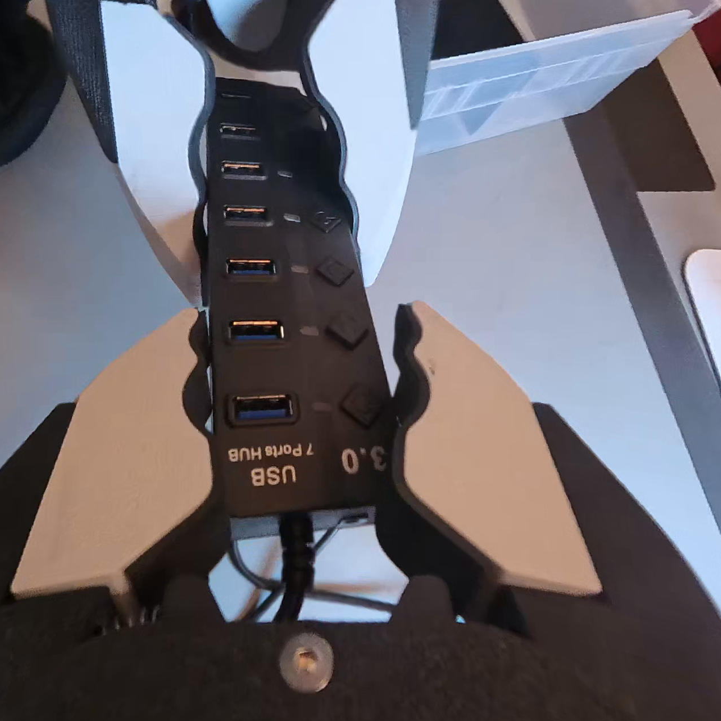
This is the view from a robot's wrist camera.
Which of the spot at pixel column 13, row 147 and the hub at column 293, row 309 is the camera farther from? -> Probably the spot at pixel column 13, row 147.
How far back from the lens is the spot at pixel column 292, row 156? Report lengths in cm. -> 15.8 centimeters from the camera.
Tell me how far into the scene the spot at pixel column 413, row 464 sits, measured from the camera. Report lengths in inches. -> Close to 3.2 inches.
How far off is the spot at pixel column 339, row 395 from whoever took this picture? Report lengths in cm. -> Maybe 11.5 centimeters.
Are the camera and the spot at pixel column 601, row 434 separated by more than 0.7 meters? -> no
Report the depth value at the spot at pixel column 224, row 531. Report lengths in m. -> The depth is 0.075 meters.
